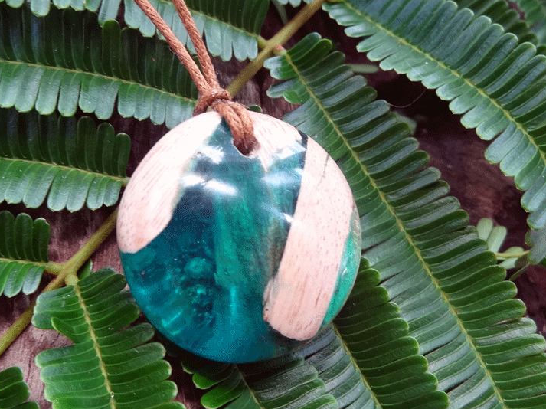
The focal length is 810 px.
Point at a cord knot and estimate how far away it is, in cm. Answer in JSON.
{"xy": [230, 117], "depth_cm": 12.5}
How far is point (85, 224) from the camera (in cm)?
14.9
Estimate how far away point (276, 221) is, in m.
0.121
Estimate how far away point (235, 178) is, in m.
0.121
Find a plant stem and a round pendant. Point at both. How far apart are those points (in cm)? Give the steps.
Plant stem: pixel (12, 332), depth ≈ 13.8 cm
Round pendant: pixel (238, 239), depth ≈ 12.0 cm
Offset in the image plane ≈ 4.2 cm
Depth offset = 13.8 − 12.0 = 1.8 cm
Straight-line distance = √(offset in the image plane² + depth offset²) = √(4.2² + 1.8²) = 4.6 cm
